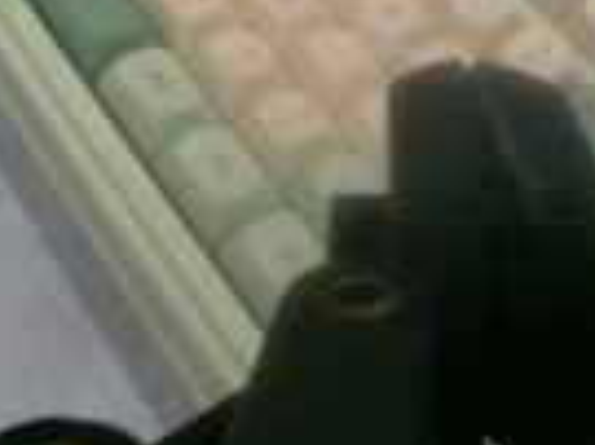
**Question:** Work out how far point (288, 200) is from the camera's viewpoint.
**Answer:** Estimated at 191 mm.

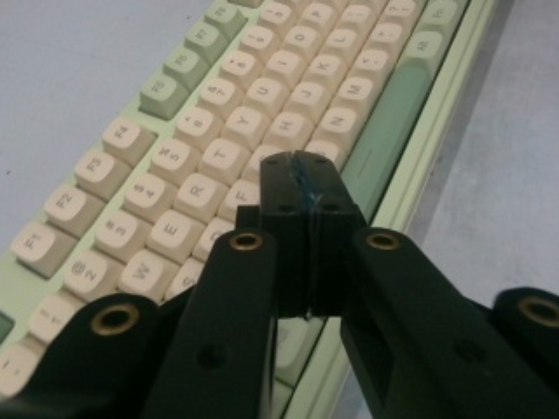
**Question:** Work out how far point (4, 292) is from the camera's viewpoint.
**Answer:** Estimated at 145 mm.

